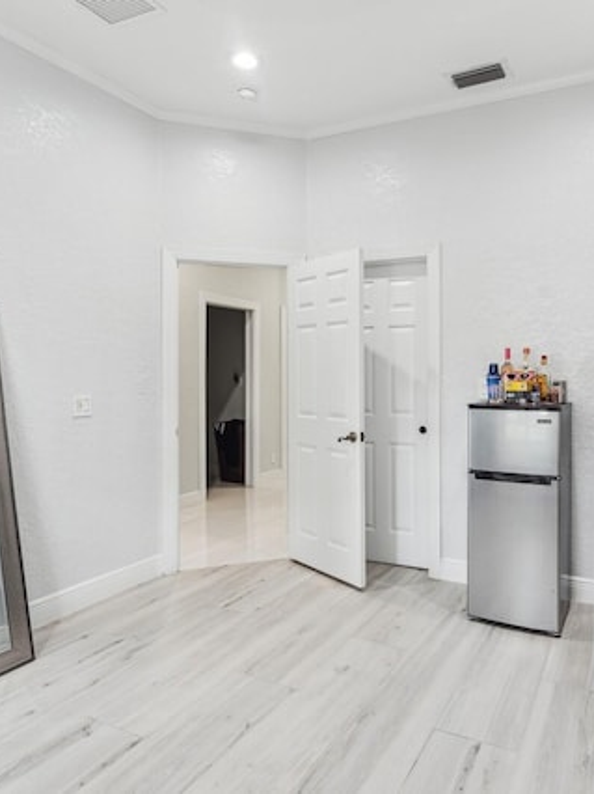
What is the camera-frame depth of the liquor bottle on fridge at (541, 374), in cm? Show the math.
Edges: (542, 353), (542, 402)
Real span across the view ~ 25.3 cm
Apparent span = 402 - 353 = 49 px
Focal length ~ 570 px
Distance = focal length * real span / apparent span = 570 * 25.3 / 49 = 294.3 cm
